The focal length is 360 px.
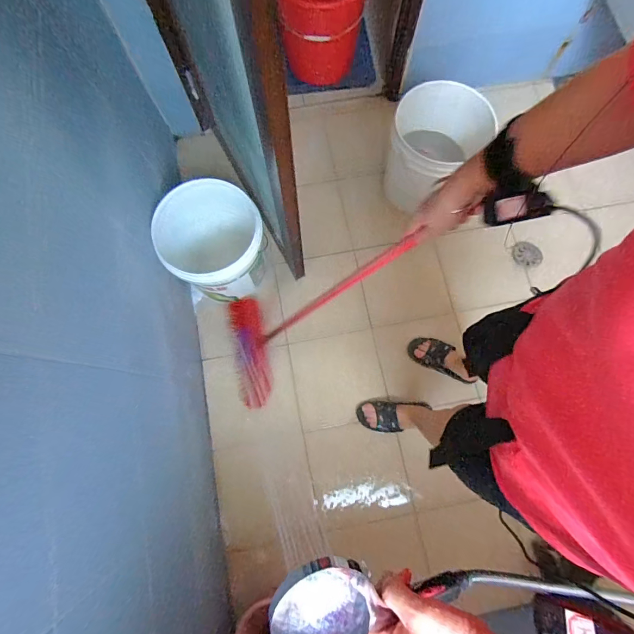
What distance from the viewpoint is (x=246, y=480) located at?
1137 mm

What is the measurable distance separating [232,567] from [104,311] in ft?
2.706

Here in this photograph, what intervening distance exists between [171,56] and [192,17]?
0.345 meters

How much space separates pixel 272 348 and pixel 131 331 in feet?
1.432

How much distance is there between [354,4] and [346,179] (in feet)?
1.738

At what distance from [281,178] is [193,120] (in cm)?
89.2

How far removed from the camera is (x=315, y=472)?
45.26 inches

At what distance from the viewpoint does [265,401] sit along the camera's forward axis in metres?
1.188

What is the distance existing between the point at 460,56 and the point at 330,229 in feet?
2.835

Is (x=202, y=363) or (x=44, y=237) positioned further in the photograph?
(x=202, y=363)

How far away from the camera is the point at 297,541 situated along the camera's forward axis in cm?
109.0

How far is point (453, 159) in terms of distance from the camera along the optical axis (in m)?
1.376

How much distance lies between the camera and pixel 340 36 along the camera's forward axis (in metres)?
1.275

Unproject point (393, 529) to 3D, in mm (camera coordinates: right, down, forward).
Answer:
(229, 632, 1073)

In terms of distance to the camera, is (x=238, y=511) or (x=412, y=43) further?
(x=412, y=43)

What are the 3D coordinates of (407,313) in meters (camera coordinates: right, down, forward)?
(0.320, -0.012, 1.272)

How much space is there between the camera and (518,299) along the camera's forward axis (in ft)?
4.040

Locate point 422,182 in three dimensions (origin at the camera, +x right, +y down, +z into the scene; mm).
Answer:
(420, -533, 1433)

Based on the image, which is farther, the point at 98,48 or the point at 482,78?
the point at 482,78

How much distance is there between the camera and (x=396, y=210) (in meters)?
1.469

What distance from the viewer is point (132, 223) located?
1.143 metres

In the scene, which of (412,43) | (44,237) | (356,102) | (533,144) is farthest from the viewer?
(356,102)

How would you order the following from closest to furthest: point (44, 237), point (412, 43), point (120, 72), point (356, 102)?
point (44, 237), point (120, 72), point (412, 43), point (356, 102)
